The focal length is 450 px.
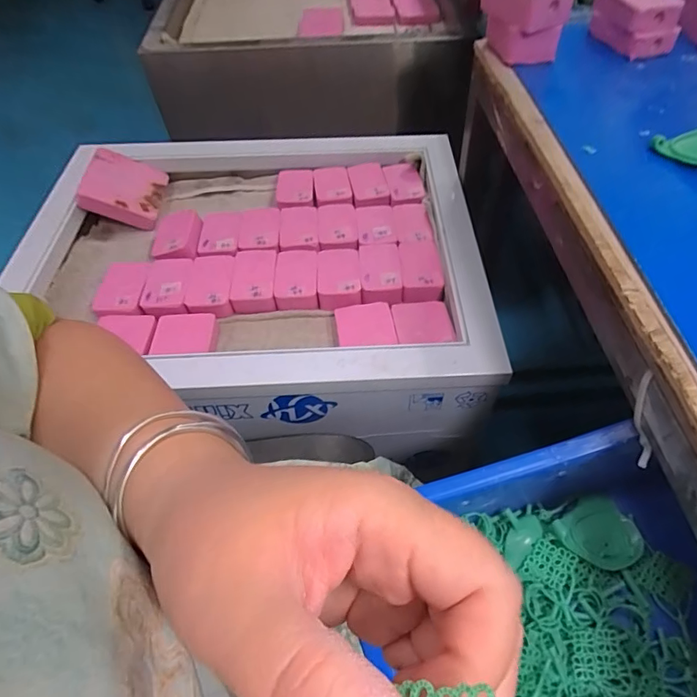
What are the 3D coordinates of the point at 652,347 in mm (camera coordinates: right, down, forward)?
(154, -1, 221)

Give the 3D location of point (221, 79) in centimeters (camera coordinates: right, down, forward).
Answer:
(-21.2, -45.3, 79.9)

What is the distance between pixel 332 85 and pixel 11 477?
32.37 inches

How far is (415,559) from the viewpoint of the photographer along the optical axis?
10.8cm

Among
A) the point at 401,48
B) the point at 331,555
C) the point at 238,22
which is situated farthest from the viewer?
the point at 238,22

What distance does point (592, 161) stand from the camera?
0.327m

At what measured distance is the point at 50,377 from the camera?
0.228m

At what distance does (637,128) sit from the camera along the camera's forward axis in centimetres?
33.1

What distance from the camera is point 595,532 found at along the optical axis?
28.0 cm

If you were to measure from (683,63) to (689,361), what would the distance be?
341mm

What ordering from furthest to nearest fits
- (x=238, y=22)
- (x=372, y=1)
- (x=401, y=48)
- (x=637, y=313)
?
(x=238, y=22), (x=372, y=1), (x=401, y=48), (x=637, y=313)

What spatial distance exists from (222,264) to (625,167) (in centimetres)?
39.4

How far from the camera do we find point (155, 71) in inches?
31.93

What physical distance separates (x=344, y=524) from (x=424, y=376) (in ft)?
0.958

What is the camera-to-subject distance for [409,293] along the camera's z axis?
48.8 centimetres

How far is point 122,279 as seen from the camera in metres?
0.512

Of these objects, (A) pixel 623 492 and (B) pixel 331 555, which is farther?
(A) pixel 623 492

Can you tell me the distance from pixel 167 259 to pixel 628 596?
52.2 centimetres

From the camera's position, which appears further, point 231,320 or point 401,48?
point 401,48

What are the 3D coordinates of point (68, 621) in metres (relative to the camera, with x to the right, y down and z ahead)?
(-0.074, 0.073, 0.123)

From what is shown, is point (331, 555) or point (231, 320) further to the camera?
point (231, 320)

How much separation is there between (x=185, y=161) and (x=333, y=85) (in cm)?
32.2

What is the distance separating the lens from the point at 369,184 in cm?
59.8
